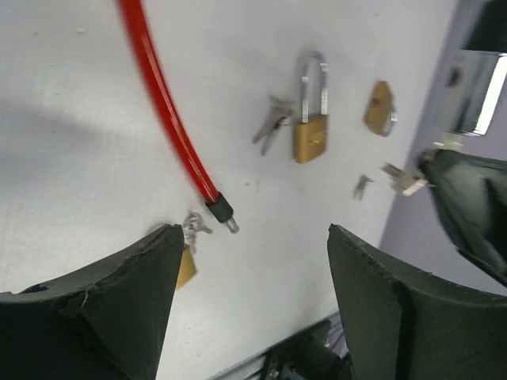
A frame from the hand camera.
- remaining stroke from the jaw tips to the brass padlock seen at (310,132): 19.0 cm
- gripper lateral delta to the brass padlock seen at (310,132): right 6.0 cm
